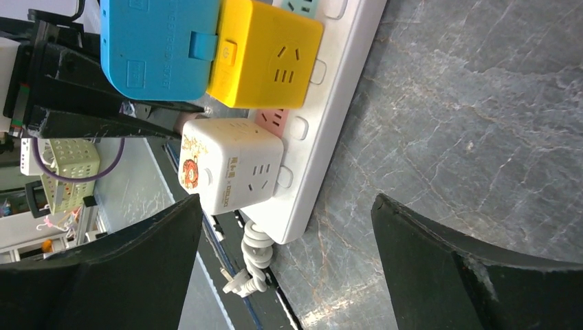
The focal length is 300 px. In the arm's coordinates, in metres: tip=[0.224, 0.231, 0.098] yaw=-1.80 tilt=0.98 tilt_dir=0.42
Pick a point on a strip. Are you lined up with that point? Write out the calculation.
Strip: pixel (344, 102)
Going straight down, the gripper lands at: (373, 173)
Error right in the picture ≈ -0.017 m
Error up in the picture ≈ 0.050 m
Picture right, in the arm's axes = (cos(yaw), sin(yaw)) = (cos(-1.80), sin(-1.80)) = (-0.227, -0.974)
Picture up, in the arm's axes = (-sin(yaw), cos(yaw)) = (0.974, -0.227)
Move = error right * picture right + error up * picture up = -0.017 * (-0.227, -0.974) + 0.050 * (0.974, -0.227) = (0.053, 0.005) m
Target = tip + move = (0.224, 0.231) + (0.053, 0.005) = (0.277, 0.236) m
Distance to move = sqrt(0.053^2 + 0.005^2) = 0.053 m
Lined up (within 0.02 m)? 0.053 >= 0.02, so no
